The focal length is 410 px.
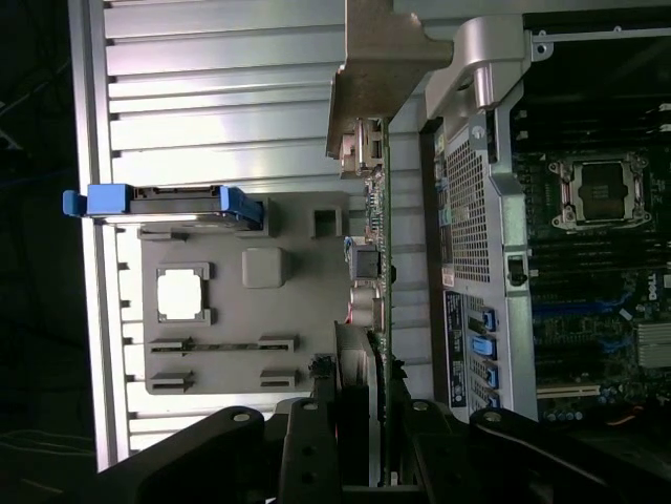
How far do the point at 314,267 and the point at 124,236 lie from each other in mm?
206

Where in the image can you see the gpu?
(380, 263)

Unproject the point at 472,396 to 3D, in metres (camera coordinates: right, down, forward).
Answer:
(0.130, 0.131, 0.389)

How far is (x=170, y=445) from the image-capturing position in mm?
90

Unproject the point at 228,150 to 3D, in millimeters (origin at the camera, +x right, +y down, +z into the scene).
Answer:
(-113, -113, 438)

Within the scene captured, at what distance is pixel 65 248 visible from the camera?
1.283m

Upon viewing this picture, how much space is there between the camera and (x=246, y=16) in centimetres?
43.5

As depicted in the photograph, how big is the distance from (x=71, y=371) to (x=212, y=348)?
114.3cm

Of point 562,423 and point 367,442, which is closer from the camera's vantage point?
point 367,442

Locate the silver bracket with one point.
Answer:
(361, 84)

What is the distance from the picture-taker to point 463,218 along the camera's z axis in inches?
13.59

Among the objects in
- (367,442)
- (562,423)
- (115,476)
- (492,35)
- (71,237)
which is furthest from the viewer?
(71,237)

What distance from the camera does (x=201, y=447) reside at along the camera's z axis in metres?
0.090

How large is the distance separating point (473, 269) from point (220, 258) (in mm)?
251

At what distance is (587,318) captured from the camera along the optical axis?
41.7 cm

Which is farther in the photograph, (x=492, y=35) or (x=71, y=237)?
(x=71, y=237)

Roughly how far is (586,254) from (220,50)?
1.430 ft

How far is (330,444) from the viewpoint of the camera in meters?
0.089

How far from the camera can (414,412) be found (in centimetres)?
10.9
